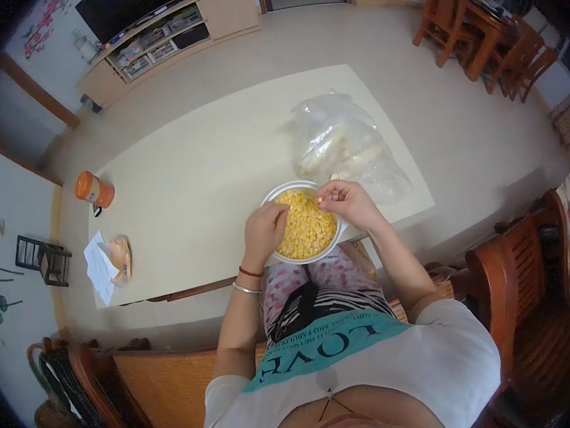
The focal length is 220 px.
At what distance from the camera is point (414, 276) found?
34.3 centimetres

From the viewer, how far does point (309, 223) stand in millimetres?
488

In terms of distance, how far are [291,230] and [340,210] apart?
13.4 centimetres

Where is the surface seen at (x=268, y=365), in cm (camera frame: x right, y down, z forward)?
(-2.6, 22.3, 26.6)

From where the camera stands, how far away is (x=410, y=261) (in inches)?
13.67

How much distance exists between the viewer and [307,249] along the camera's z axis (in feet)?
1.492

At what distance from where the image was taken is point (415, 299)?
0.337m

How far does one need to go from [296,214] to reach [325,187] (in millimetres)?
124

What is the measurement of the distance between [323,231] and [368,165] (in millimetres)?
207

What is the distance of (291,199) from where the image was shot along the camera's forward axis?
494 mm

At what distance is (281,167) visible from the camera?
1.928 ft

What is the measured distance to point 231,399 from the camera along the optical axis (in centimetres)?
21.0

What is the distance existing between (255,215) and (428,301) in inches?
14.90

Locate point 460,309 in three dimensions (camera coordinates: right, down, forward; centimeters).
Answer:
(24.2, 12.9, 20.5)

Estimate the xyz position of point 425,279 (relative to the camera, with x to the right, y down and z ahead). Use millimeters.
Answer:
(268, 122, 340)

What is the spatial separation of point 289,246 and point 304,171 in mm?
194

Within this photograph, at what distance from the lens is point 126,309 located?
3.580ft
